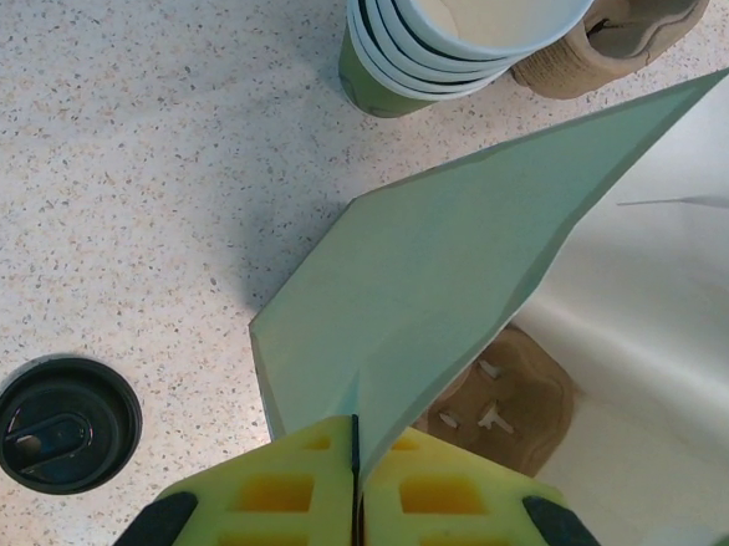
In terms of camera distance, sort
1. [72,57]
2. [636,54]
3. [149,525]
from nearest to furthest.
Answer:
1. [149,525]
2. [636,54]
3. [72,57]

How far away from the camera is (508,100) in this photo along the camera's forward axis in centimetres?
36.3

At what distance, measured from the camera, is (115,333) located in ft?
1.04

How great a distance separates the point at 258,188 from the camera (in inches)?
12.96

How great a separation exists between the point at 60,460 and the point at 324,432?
30.7cm

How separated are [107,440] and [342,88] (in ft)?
0.93

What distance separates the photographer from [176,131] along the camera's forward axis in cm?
31.4

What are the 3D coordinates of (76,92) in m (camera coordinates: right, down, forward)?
(-0.184, -0.115, 0.299)

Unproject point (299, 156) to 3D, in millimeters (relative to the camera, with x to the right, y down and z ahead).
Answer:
(-45, -81, 333)

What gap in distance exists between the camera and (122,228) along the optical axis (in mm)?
313

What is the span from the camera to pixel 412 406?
2.97 inches

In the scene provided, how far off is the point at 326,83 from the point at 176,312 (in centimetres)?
18.8

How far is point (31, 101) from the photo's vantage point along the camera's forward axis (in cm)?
29.4

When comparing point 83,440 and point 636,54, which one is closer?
point 636,54

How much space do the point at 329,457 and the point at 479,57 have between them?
165 mm

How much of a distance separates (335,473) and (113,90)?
0.32 metres

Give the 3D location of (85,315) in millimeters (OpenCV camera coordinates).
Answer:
(-184, 28, 312)

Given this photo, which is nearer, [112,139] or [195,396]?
[112,139]

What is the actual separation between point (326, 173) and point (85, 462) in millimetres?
249

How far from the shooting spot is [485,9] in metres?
0.18

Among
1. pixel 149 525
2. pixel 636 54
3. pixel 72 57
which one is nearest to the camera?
pixel 149 525

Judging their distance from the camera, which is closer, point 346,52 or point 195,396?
point 346,52

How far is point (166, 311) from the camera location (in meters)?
0.32
